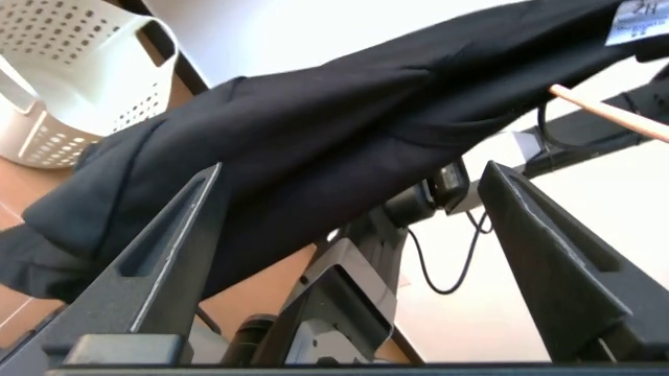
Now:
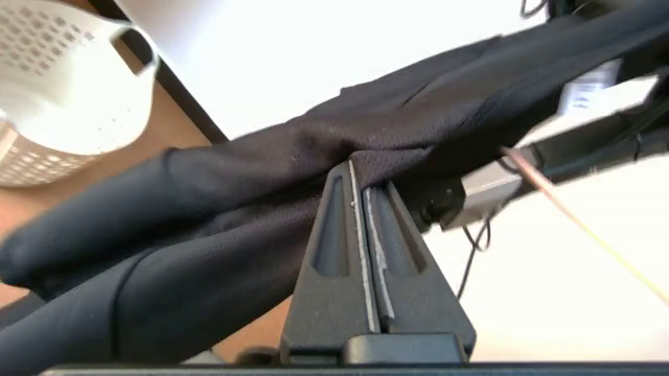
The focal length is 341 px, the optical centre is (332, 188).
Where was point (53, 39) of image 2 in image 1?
[82, 29]
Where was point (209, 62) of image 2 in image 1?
[227, 56]
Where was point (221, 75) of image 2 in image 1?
[237, 69]
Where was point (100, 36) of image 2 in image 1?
[124, 27]
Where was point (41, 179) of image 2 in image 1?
[65, 160]
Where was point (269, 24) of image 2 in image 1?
[285, 19]
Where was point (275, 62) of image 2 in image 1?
[290, 56]
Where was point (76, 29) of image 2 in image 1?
[103, 20]
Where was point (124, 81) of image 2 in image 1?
[145, 72]
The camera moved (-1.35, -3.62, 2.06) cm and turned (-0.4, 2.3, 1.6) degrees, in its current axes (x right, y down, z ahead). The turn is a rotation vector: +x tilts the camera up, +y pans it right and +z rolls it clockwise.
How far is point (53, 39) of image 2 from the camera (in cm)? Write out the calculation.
Same point in image 1: (82, 29)
Lens distortion: small
Corrected for the turn = (82, 29) rotated by (0.4, -2.3, -1.6) degrees = (55, 29)
Parallax in y = 29 - 39 = -10 px
Pixels from centre = 29 - 188 = -159 px
Depth = (focal length * move down - pixels from centre * move ahead) / parallax = (341 * (-3.62) - (-159) * 2.06) / (-10) = (-1234.42 - (-327.54)) / (-10) = -906.88 / (-10) = 90.7 cm
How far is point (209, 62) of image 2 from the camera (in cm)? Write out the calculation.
Same point in image 1: (227, 56)
Lens distortion: small
Corrected for the turn = (227, 56) rotated by (0.4, -2.3, -1.6) degrees = (208, 55)
Parallax in y = 55 - 62 = -7 px, too small to triangulate
Estimated depth ~ 132.5 cm
